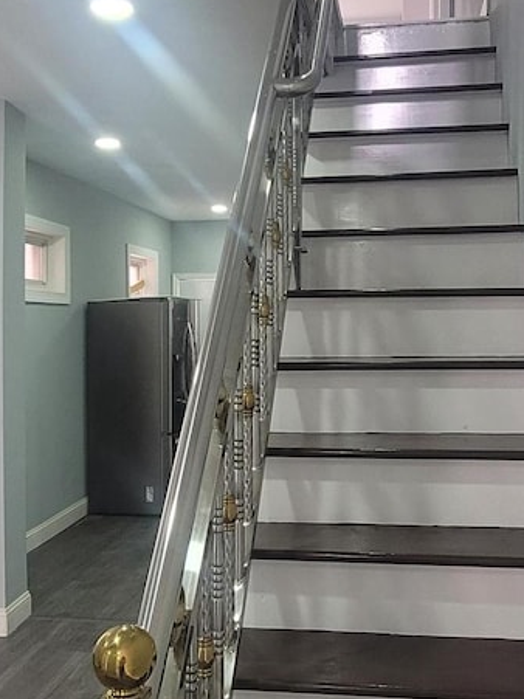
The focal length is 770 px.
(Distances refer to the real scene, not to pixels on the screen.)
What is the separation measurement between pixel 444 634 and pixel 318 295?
3.64 ft

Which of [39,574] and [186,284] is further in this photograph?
[186,284]

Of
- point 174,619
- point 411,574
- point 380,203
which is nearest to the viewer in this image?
point 174,619

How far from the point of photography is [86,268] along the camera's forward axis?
6.39 meters

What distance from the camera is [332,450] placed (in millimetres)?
1990

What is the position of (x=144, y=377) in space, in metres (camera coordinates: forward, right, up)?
(6.21, -0.93, -0.22)

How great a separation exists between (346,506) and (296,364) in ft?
1.49

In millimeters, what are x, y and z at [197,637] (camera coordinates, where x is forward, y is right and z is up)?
(1369, -112, -509)

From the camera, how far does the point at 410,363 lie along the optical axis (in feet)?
7.19

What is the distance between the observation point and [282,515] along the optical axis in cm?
203

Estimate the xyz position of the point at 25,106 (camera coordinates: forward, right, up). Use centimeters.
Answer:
(392, -117, 121)

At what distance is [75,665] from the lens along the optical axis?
11.3 feet

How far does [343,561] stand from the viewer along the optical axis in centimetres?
175

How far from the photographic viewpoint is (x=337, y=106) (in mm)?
3362

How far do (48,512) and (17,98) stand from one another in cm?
311

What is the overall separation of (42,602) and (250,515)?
2950 millimetres

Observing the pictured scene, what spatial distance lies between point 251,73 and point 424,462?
2256mm

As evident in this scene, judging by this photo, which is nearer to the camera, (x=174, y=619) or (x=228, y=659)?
(x=174, y=619)

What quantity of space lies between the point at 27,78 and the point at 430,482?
263 centimetres

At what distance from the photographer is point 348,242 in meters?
2.66

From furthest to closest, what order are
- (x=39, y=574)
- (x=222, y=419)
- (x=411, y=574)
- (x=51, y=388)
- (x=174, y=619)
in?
(x=51, y=388)
(x=39, y=574)
(x=411, y=574)
(x=222, y=419)
(x=174, y=619)

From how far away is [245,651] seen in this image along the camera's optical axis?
5.57ft
